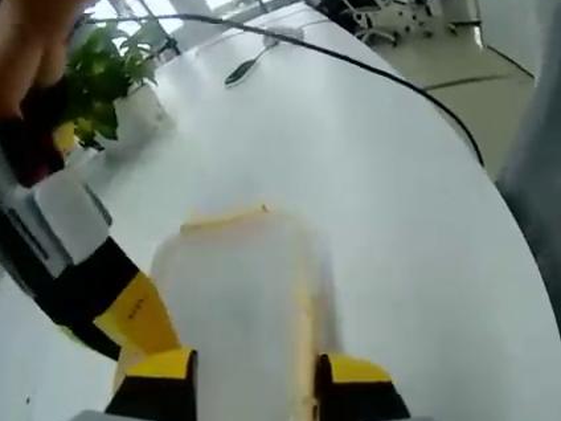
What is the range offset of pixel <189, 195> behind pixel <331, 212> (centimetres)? 10.4 cm
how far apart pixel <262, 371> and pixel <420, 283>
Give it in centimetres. 12.6 cm
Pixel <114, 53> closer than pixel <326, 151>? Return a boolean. false
